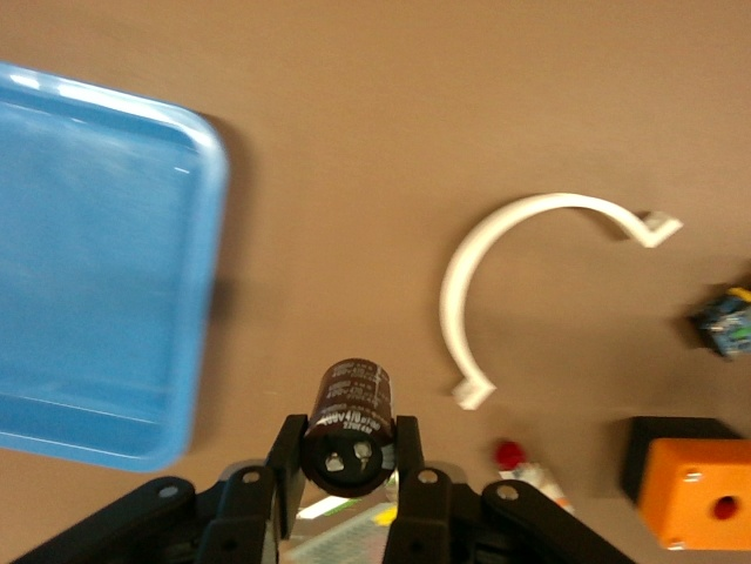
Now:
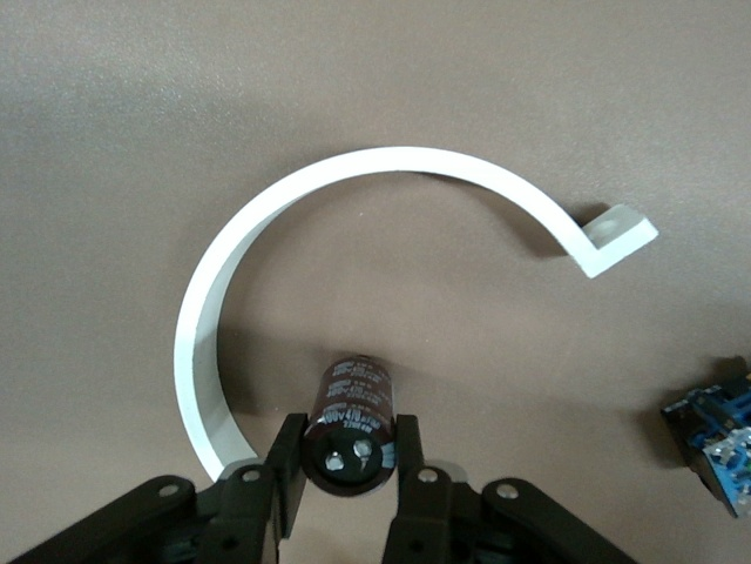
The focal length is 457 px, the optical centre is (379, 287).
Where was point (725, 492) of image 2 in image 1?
[722, 348]
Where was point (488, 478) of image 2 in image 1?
[596, 363]
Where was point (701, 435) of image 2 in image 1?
[706, 323]
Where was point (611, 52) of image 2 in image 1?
[649, 138]
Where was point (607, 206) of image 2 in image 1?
[652, 212]
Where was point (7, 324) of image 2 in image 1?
[339, 301]
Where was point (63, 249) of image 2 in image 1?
[373, 258]
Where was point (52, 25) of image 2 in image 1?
[378, 148]
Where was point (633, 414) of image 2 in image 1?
[671, 319]
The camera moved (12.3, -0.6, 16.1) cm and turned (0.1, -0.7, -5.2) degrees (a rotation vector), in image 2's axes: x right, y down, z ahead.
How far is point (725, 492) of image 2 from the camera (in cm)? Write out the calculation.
Same point in image 1: (722, 348)
Lens distortion: small
Without the rotation = (722, 348) rotated by (-0.1, 0.7, 5.2) degrees = (724, 381)
Disparity in y = 381 - 492 = -111 px
Pixels from centre = 381 - 287 = 94 px
Depth = (focal length * move down - pixels from centre * move ahead) / disparity = (457 * (-0.6) - 94 * 16.1) / (-111) = (-274.2 - 1513.4) / (-111) = -1787.6 / (-111) = 16.1 cm
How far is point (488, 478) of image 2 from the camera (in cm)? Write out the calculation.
Same point in image 1: (596, 363)
Lens distortion: small
Without the rotation = (596, 363) rotated by (-0.1, 0.7, 5.2) degrees = (595, 384)
Disparity in x = 595 - 488 = 107 px
Pixels from centre = 595 - 379 = 216 px
Depth = (focal length * move right - pixels from centre * move ahead) / disparity = (457 * 12.3 - 216 * 16.1) / 107 = (5621.1 - 3477.6) / 107 = 2143.5 / 107 = 20.0 cm
